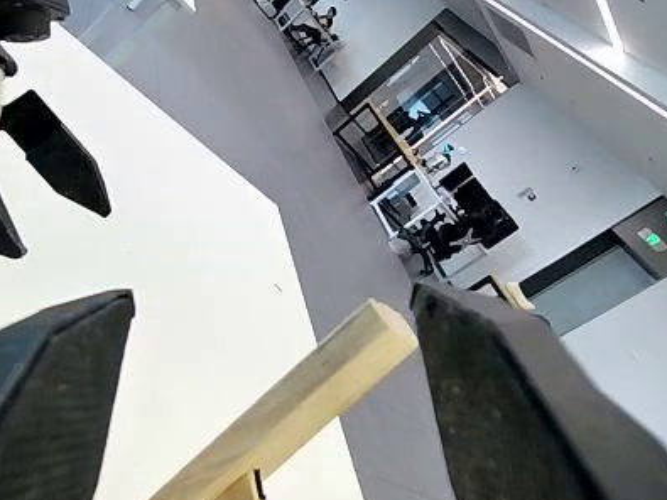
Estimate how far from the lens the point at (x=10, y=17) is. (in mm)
Roughly 203mm from the viewpoint.
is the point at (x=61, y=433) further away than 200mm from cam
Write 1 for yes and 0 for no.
0
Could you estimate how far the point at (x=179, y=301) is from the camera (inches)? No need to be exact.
Approximately 20in.
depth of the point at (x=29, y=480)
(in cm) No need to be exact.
Depth: 6cm.
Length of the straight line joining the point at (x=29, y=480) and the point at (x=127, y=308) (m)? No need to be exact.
That's roughly 0.04m.
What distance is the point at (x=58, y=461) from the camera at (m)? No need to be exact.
0.07m or so.
